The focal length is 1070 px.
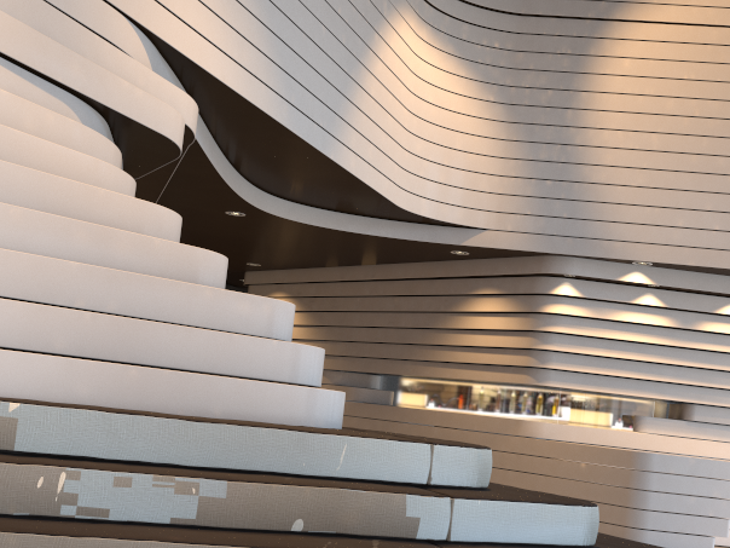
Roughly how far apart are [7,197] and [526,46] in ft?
24.6

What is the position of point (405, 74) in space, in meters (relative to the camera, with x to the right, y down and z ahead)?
(0.36, -1.80, 9.77)

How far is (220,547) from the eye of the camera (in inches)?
128

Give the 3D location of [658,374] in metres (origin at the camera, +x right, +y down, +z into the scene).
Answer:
(3.00, 1.03, 10.96)

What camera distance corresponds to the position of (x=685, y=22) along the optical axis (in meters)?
10.5

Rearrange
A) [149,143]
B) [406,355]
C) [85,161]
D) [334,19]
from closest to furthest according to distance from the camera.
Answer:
[85,161] → [149,143] → [334,19] → [406,355]

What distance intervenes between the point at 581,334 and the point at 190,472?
771cm

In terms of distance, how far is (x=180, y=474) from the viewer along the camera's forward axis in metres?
3.49

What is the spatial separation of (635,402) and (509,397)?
4.36 feet

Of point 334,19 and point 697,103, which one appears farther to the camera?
point 697,103

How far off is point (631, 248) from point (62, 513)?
310 inches

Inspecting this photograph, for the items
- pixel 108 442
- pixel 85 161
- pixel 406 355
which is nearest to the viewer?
pixel 108 442

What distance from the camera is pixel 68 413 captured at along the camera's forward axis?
138 inches

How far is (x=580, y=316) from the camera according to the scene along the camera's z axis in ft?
35.4

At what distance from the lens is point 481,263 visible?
11.2 m

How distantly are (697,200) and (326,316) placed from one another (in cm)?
489

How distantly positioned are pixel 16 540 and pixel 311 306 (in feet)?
34.5

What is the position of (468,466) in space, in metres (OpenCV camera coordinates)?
(0.41, 0.77, 4.25)

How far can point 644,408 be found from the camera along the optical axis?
37.5 ft

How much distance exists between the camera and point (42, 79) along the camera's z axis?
4856 millimetres

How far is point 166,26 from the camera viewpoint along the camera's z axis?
589 centimetres

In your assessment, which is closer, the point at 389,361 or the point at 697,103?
the point at 697,103

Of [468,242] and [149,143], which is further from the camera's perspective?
[468,242]
